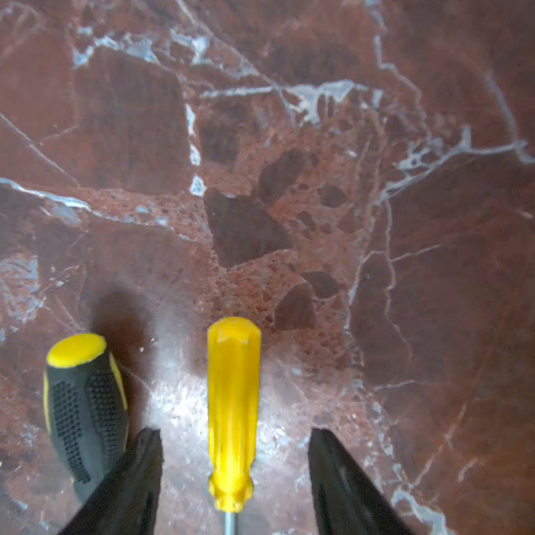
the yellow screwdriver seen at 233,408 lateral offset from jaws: Left: 1 mm
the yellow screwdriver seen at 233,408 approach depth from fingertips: 6 mm
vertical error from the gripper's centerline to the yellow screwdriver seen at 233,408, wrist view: Up: 6 mm
